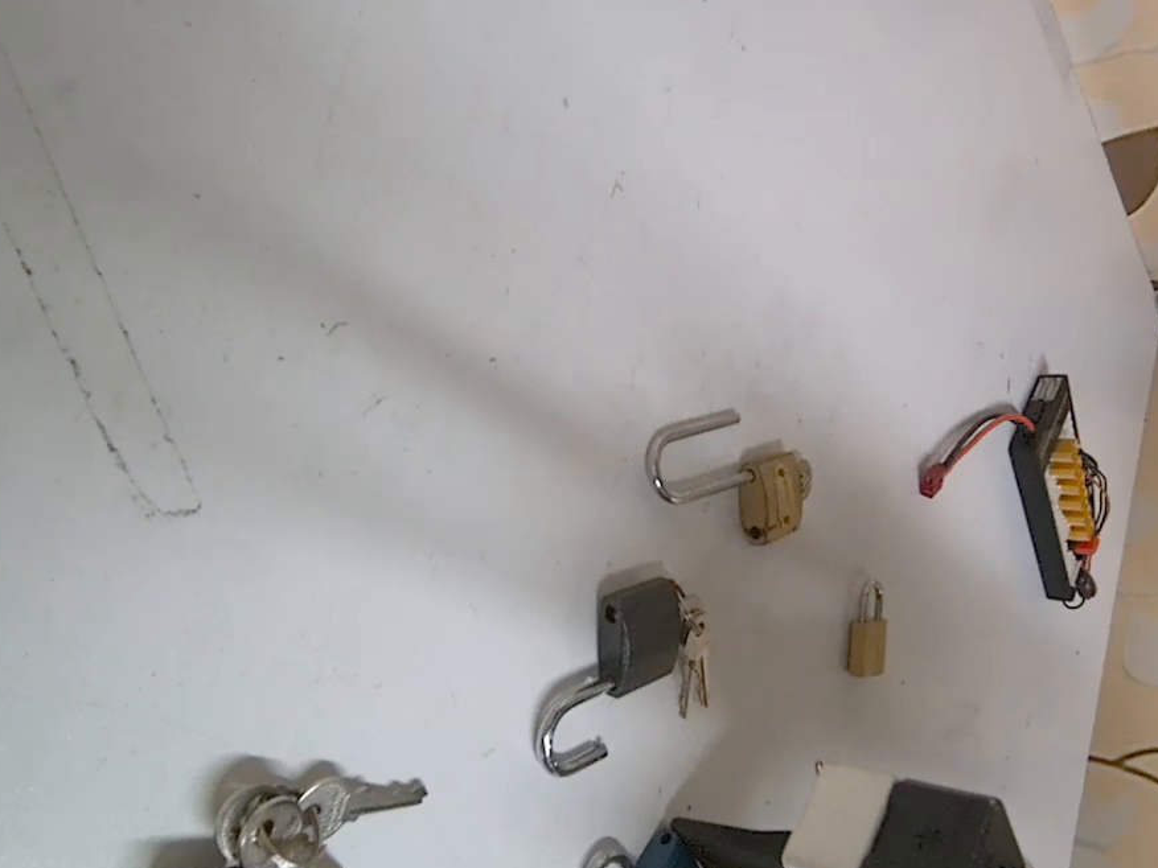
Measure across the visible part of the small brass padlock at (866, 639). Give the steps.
True size ≈ 4.4 cm
Opposite edges: (865, 677), (870, 581)
Apparent size = sqrt((870 - 865)^2 + (677 - 581)^2) = 96 px
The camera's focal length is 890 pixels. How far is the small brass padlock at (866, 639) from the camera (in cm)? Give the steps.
Distance from the camera = focal length * true size / apparent size = 890 * 4.4 / 96 = 40.8 cm
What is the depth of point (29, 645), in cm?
17.1
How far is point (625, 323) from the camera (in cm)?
28.6
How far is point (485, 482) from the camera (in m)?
0.249
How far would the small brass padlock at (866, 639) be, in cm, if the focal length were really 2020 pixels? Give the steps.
Distance from the camera = focal length * true size / apparent size = 2020 * 4.4 / 96 = 92.6 cm
